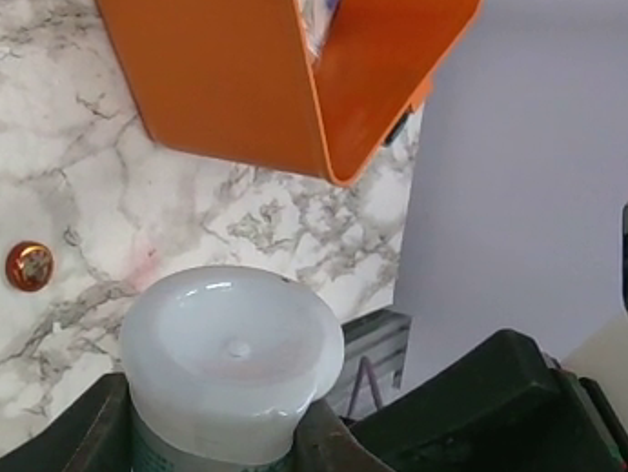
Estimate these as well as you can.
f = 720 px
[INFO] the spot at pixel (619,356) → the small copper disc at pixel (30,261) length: 0.27m
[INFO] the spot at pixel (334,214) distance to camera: 0.65m
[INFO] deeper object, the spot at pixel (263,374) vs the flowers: can't see any flowers
